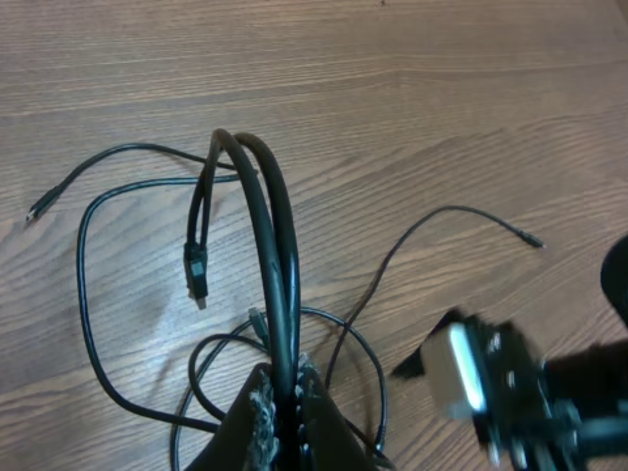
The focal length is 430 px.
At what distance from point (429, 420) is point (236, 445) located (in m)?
0.421

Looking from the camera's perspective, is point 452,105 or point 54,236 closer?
point 54,236

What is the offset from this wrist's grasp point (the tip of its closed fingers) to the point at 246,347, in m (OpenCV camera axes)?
(-0.053, 0.064, 0.273)

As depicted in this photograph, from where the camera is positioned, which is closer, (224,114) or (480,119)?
(224,114)

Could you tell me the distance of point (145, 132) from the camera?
38.1 centimetres

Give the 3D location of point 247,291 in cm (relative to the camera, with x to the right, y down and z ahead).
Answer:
(-6.0, 5.0, 38.3)

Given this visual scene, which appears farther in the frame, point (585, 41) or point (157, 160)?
point (585, 41)

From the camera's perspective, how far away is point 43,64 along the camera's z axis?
35.7 cm

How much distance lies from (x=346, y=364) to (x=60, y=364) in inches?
9.53

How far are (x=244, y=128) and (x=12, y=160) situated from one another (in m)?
0.204

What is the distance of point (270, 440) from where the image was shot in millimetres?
70

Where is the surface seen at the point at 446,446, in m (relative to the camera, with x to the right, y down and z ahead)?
(0.132, 0.211, 0.430)

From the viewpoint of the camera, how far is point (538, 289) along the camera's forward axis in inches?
21.72

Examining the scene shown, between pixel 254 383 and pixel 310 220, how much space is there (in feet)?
1.162

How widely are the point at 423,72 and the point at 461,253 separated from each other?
24.6cm

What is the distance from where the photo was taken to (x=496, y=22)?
2.232 feet

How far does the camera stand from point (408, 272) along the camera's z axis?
1.538 ft

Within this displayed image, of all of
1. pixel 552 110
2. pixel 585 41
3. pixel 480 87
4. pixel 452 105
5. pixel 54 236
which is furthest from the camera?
pixel 585 41

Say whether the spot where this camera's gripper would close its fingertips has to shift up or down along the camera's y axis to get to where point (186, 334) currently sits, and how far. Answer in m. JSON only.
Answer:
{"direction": "down", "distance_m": 0.049}

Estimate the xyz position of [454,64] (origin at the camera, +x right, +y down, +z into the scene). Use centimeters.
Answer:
(19.6, -23.9, 60.4)

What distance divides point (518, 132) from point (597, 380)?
1.545 ft

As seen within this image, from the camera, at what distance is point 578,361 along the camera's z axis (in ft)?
0.816

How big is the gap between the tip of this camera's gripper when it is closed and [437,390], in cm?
15.4

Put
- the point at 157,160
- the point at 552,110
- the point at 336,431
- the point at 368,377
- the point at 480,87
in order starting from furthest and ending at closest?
the point at 552,110
the point at 480,87
the point at 368,377
the point at 157,160
the point at 336,431

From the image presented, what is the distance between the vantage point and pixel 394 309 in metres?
0.447

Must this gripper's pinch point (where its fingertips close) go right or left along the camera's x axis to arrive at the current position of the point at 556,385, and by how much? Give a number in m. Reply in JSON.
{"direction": "right", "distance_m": 0.144}

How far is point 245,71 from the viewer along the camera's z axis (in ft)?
1.469
